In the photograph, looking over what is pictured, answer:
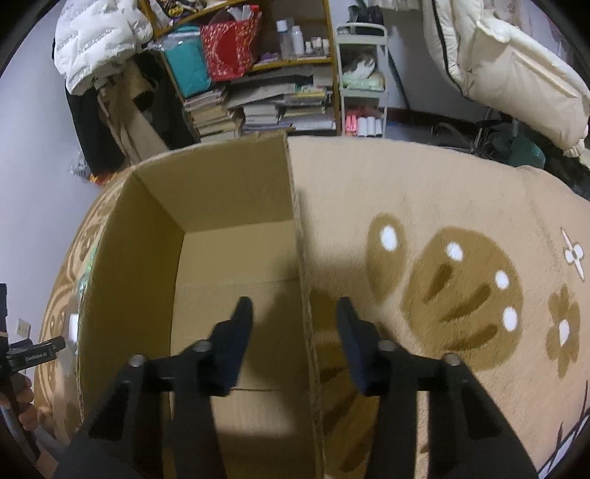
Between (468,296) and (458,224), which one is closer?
(468,296)

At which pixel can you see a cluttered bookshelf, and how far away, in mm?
(258, 92), 827 mm

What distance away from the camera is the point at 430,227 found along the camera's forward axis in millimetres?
222

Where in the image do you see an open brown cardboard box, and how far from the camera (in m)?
[236,206], 0.219 m

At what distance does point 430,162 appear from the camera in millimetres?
282

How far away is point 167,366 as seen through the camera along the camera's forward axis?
68 millimetres

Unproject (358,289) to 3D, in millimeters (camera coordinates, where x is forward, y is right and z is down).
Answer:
(202, 59, 42)

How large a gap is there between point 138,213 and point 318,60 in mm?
862

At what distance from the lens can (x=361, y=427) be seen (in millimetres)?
135

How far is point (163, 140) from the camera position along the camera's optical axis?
90.5cm

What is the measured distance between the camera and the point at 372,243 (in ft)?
0.738

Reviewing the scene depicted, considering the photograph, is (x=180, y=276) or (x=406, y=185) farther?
(x=406, y=185)

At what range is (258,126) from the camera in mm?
944

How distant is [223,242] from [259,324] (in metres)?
0.099

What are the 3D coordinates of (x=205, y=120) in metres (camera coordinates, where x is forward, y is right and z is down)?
(0.887, -0.415, -0.575)

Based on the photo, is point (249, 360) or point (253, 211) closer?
point (249, 360)

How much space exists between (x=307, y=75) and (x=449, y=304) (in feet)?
3.224

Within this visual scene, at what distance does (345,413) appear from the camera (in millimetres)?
145

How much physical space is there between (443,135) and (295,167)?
3.629 ft
